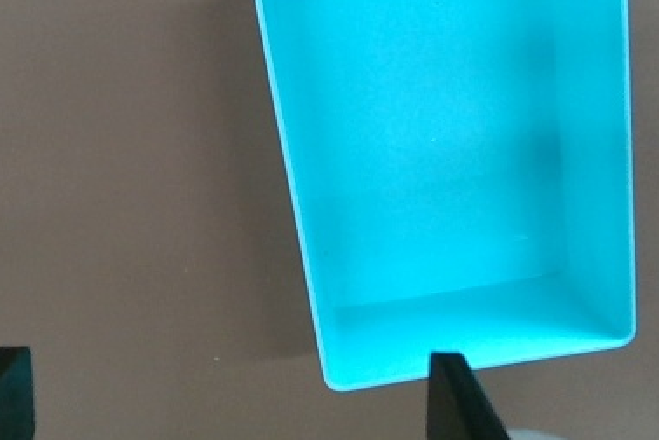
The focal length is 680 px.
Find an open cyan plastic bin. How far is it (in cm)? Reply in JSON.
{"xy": [459, 154], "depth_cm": 57.2}
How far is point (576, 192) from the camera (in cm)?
54.7
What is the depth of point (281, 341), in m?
0.619
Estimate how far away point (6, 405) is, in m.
0.136
